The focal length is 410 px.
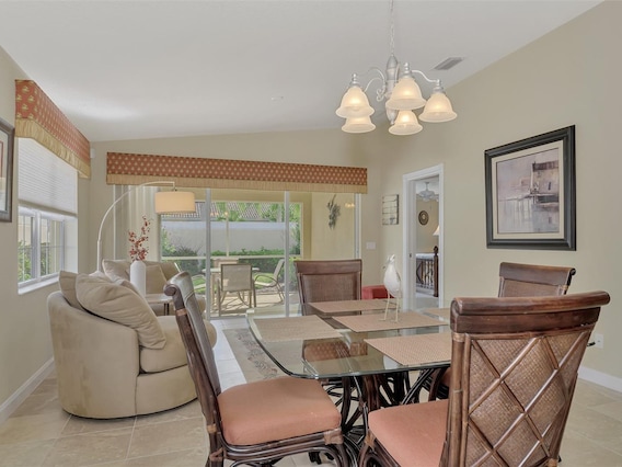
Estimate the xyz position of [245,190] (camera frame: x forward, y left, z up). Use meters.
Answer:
(6.07, 0.96, 0.64)

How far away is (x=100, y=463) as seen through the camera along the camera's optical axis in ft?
7.01

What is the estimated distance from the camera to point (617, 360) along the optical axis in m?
3.00

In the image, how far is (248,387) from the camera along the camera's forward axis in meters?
1.85

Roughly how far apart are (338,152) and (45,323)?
174 inches

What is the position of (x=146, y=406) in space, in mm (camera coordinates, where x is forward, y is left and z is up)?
(2687, 1064, -1116)

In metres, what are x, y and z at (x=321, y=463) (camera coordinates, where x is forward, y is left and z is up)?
(2.09, -0.05, -1.17)

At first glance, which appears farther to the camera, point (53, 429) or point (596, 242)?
point (596, 242)

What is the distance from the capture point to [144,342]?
2.71 meters

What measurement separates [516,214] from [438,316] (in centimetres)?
212

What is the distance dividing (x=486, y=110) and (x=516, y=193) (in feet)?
3.27

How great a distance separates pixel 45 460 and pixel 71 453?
0.39 feet

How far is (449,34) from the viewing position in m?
3.32

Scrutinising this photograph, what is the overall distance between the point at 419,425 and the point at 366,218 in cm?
530

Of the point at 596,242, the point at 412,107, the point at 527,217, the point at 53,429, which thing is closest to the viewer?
the point at 412,107

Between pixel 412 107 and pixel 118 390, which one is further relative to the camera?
pixel 118 390

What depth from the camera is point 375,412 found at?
150 centimetres

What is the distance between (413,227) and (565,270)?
12.8 feet

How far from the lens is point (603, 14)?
9.99 ft

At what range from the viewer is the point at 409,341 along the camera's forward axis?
1742mm

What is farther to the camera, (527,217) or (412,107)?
(527,217)

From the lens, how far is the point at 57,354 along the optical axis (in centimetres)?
272

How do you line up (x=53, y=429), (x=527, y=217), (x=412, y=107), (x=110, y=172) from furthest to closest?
(x=110, y=172)
(x=527, y=217)
(x=53, y=429)
(x=412, y=107)
